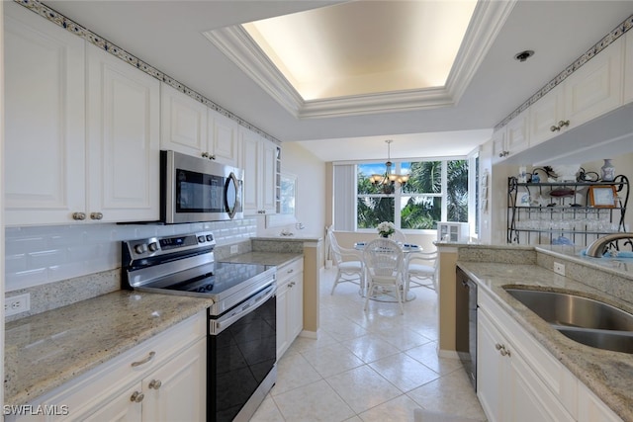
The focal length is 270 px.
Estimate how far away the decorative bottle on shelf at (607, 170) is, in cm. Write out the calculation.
Opposite edges: (607, 158), (607, 181)
Real span ≈ 26.3 cm
Span in the image = 181 − 158 = 23 px
Depth = focal length × real span / span in the image = 270 × 26.3 / 23 = 308.7 cm
